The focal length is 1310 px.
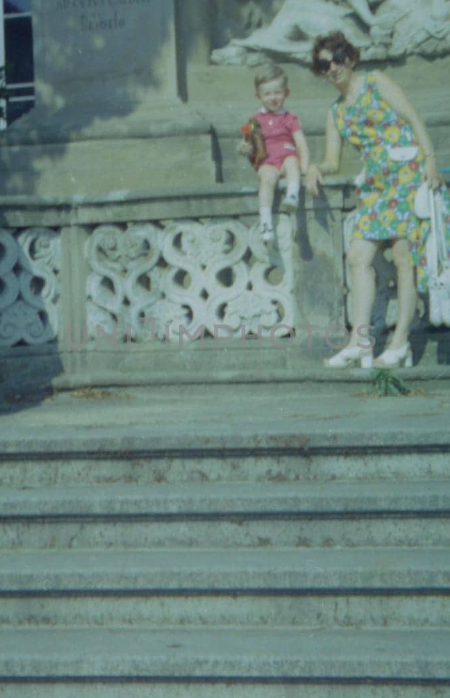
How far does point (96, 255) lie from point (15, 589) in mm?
3679

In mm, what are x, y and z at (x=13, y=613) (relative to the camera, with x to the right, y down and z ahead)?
(-759, 953, 4708)

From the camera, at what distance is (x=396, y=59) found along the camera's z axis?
11.1m

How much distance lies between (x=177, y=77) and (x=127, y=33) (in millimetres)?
558

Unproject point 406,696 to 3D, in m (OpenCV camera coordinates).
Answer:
(0.58, 1.11, 4.20)

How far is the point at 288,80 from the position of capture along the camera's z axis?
1119 centimetres

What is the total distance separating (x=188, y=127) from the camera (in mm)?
10485

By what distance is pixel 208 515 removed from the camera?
4934mm

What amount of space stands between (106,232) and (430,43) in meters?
4.29

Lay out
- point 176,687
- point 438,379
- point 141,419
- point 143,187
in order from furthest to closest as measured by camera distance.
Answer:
point 143,187, point 438,379, point 141,419, point 176,687

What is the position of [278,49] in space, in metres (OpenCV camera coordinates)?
(0.46, -2.56, 11.14)

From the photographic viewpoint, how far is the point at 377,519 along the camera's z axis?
15.9ft

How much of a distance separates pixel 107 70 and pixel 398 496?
6.88 metres

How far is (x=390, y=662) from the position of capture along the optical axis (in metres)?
4.20

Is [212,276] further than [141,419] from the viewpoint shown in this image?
Yes

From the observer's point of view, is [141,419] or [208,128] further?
[208,128]

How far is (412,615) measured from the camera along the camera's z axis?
4.54 m

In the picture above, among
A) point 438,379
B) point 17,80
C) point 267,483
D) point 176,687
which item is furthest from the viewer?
point 17,80

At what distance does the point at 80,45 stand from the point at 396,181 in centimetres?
427

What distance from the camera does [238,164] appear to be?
10.7m

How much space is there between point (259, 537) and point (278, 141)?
398cm

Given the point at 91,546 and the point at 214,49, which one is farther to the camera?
the point at 214,49

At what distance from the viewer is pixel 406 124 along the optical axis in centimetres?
766
